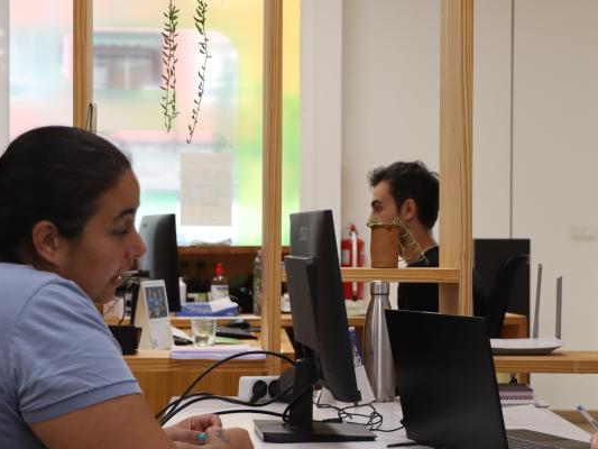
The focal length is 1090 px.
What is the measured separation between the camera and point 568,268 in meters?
6.77

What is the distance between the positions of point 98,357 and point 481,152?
18.3ft

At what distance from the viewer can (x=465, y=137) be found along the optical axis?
130 inches

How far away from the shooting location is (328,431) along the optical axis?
2551 millimetres

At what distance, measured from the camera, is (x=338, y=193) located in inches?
259

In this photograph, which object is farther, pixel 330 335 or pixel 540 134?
pixel 540 134

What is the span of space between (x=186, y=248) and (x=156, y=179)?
1.78 feet

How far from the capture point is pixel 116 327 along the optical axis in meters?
3.39

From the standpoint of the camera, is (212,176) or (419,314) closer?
(419,314)

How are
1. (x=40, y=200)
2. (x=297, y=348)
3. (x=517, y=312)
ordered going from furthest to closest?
(x=517, y=312), (x=297, y=348), (x=40, y=200)

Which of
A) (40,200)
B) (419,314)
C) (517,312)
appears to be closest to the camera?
(40,200)

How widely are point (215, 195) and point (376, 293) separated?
11.5 ft

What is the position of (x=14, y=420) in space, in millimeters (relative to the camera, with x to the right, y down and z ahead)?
(-368, 253, 1424)

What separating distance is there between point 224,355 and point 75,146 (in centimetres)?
181

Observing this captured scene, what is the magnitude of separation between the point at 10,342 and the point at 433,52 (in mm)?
5610

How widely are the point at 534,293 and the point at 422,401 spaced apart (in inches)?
179

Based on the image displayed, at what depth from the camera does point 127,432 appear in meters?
1.40

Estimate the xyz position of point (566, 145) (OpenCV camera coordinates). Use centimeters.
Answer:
(168, -50, 676)

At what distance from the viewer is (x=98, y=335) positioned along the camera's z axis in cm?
143

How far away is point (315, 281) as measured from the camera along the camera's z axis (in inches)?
99.2

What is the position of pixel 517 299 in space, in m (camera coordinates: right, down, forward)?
(1.26, 0.43, 6.22)

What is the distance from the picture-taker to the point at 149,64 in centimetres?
646

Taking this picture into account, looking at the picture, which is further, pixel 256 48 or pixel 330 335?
pixel 256 48
